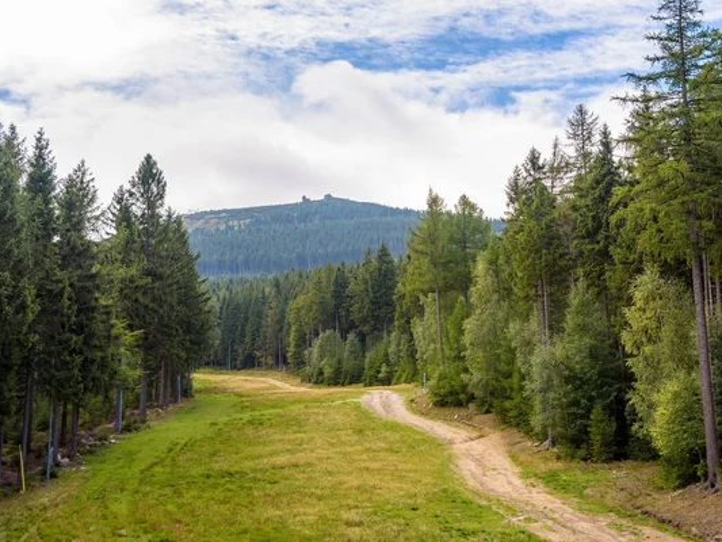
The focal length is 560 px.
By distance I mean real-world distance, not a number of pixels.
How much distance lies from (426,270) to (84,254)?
100 feet

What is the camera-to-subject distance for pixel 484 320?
133ft

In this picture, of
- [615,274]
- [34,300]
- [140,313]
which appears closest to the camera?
[34,300]

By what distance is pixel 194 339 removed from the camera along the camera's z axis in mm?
56176

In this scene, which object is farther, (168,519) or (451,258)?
(451,258)

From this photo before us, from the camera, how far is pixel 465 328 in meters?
41.5

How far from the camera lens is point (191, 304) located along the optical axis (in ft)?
181

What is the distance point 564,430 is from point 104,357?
24.3m

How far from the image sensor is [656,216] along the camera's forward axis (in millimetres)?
21948

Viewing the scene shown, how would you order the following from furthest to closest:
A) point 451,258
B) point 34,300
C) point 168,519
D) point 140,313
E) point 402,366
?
point 402,366 → point 451,258 → point 140,313 → point 34,300 → point 168,519

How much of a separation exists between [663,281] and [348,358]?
59.1m

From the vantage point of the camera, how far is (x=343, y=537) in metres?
16.8

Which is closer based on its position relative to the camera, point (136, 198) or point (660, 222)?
point (660, 222)

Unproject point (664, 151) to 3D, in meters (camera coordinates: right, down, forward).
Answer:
(11.25, -4.44, 20.64)

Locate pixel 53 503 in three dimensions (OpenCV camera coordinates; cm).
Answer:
(-1097, 829, 2005)

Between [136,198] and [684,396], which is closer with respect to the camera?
[684,396]

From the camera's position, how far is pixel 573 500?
70.5 ft

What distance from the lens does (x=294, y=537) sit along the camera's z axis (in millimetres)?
16720

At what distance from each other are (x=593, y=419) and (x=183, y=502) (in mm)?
19560

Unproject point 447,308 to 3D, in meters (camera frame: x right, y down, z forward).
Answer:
(8.46, 3.64, 54.49)

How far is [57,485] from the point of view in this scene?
23.2 m

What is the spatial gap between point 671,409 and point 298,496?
14520 millimetres

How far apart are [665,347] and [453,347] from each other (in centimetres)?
2479
